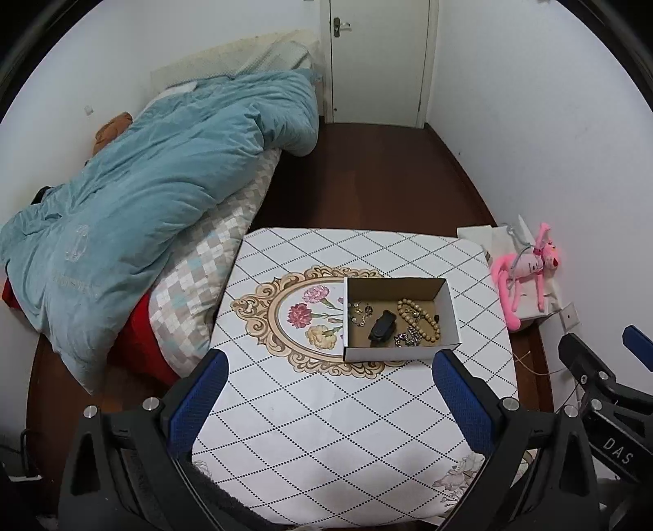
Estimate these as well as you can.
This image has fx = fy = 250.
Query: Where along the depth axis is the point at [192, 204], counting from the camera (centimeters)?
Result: 46.2 cm
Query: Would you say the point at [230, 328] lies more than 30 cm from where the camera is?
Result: yes
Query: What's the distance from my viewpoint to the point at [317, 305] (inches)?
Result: 18.0 in
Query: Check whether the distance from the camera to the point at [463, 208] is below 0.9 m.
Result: no
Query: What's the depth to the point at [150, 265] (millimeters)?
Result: 410 mm
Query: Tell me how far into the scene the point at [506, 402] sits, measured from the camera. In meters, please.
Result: 0.064 m
